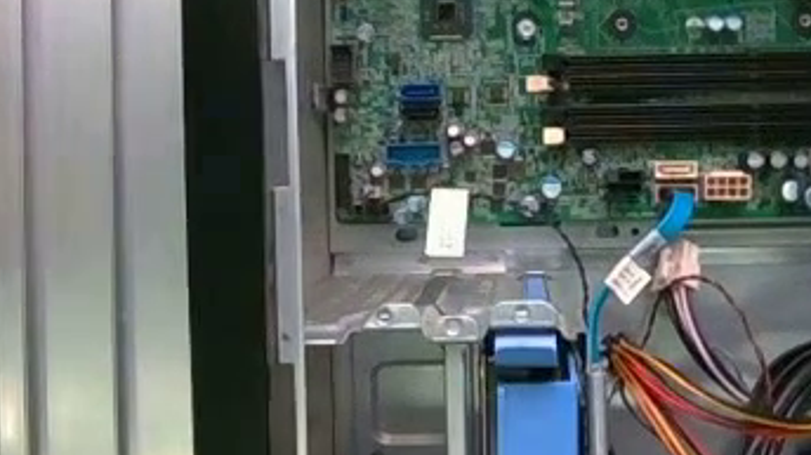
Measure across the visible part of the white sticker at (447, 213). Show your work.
Actual span: about 2.4 cm
Endpoints: (444, 254), (450, 189)
Apparent span = sqrt((450 - 444)^2 + (254 - 189)^2) = 65 px
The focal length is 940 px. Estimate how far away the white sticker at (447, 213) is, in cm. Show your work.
Depth = focal length * actual span / apparent span = 940 * 2.4 / 65 = 34.7 cm
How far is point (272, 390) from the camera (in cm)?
23.2
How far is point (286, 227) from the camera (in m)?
0.235
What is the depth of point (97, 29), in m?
0.405
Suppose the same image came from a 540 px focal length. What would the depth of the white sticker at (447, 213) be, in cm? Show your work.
Depth = focal length * actual span / apparent span = 540 * 2.4 / 65 = 19.9 cm
